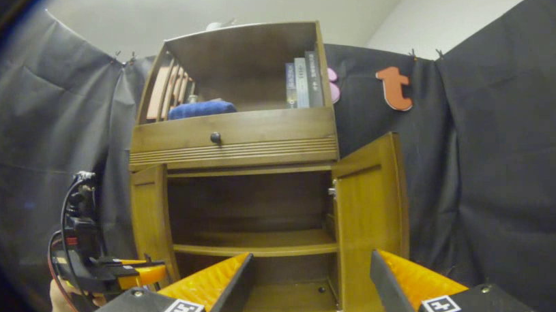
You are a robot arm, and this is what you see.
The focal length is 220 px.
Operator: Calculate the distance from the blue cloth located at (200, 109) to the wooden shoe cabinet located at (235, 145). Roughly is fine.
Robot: 17 centimeters
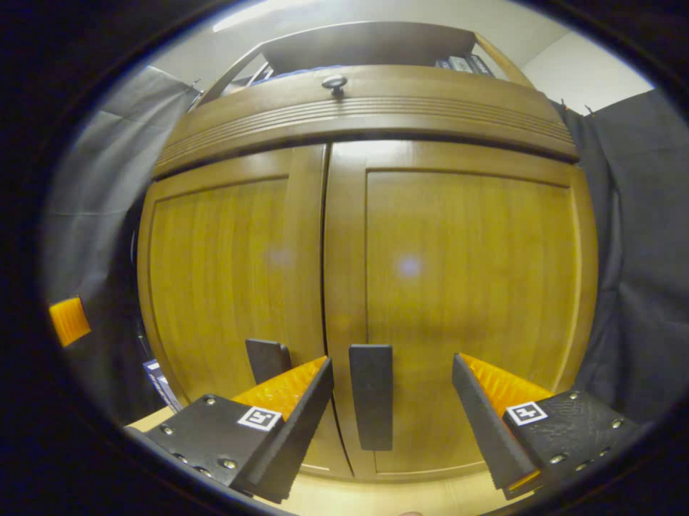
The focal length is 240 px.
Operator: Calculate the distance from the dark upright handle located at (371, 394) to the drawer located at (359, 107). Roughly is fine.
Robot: 27 centimeters
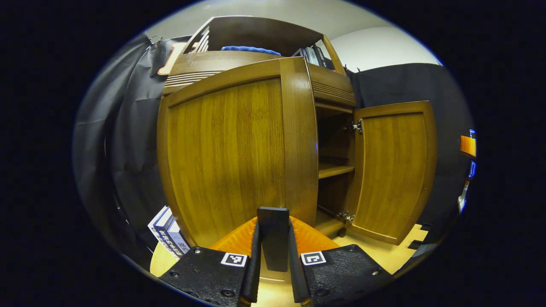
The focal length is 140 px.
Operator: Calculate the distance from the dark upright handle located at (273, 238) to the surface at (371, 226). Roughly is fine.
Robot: 46 centimeters
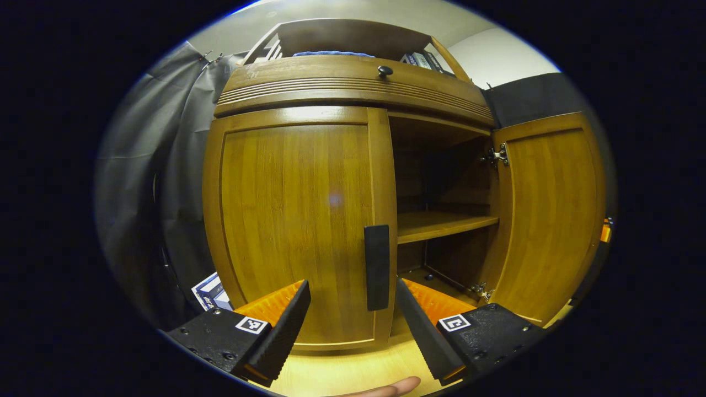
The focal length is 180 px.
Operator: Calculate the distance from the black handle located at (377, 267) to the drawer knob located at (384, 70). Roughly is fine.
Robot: 33 centimeters
